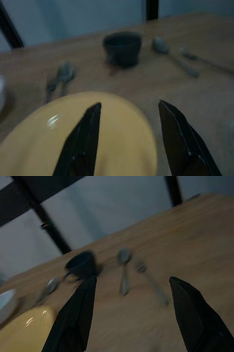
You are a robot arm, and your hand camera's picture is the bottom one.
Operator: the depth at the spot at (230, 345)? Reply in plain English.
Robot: 5.7 cm from the camera.
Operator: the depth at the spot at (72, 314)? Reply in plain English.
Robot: 7.0 cm from the camera.
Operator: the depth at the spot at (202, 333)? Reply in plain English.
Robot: 6.6 cm from the camera.
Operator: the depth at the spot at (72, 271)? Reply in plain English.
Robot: 37.6 cm from the camera.
